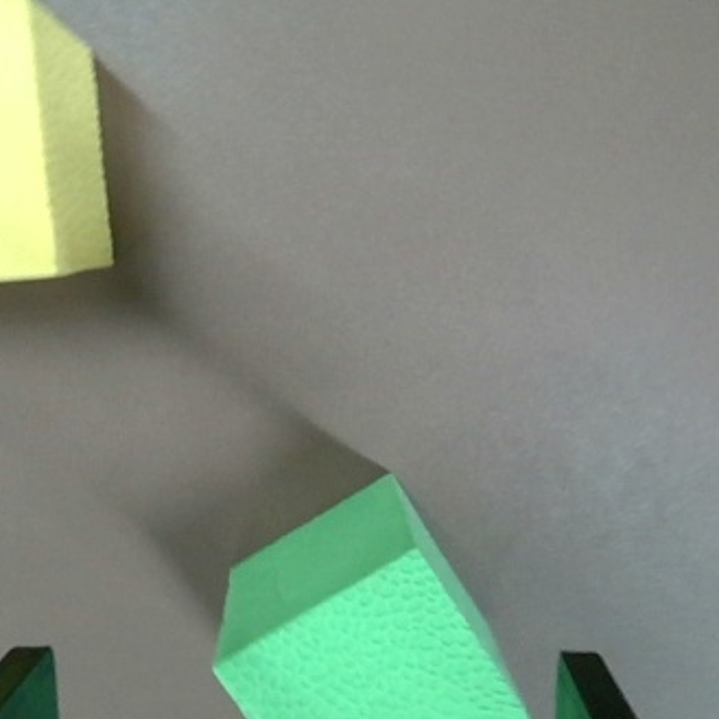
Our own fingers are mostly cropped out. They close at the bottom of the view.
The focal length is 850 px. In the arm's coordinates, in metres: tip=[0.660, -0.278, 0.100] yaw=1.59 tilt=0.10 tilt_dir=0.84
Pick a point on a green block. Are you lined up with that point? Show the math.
Green block: pixel (359, 658)
Going straight down, the gripper lands at: (302, 591)
Offset right in the image ≈ 0.014 m
Offset up in the image ≈ -0.014 m
Image right, in the arm's axes = (cos(yaw), sin(yaw)) = (cos(1.59), sin(1.59)) = (-0.019, 1.000)
Image up, in the arm's axes = (-sin(yaw), cos(yaw)) = (-1.000, -0.019)
Move = offset right × image right + offset up × image up = 0.014 × (-0.019, 1.000) + (-0.014) × (-1.000, -0.019) = (0.014, 0.014) m
New position = tip + move = (0.660, -0.278) + (0.014, 0.014) = (0.674, -0.264) m
Length of the move = √(0.014² + 0.014²) = 0.01980 m
Lined up (within 0.02 m)? 0.01980 < 0.02, so yes
